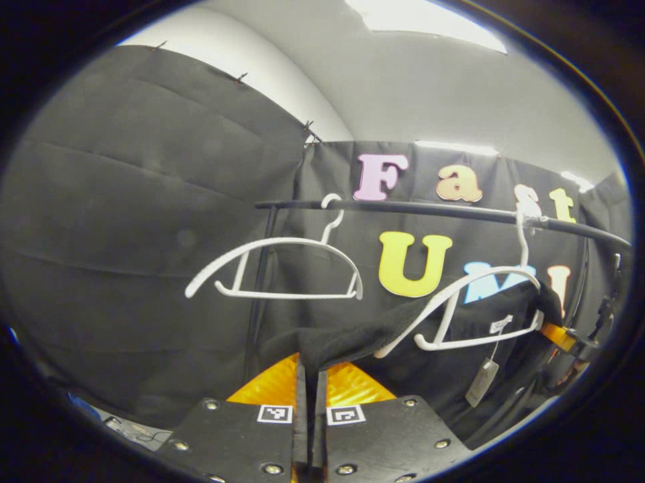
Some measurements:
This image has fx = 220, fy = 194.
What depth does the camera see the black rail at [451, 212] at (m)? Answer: 0.251 m.
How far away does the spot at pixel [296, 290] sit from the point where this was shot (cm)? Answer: The spot at pixel [296, 290] sits about 105.8 cm away.
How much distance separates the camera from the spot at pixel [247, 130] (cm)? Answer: Approximately 89.7 cm.
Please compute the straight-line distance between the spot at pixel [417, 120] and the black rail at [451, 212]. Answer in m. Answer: I'd say 2.260 m.
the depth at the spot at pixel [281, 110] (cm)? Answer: About 106.9 cm.
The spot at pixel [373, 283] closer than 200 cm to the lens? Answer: Yes
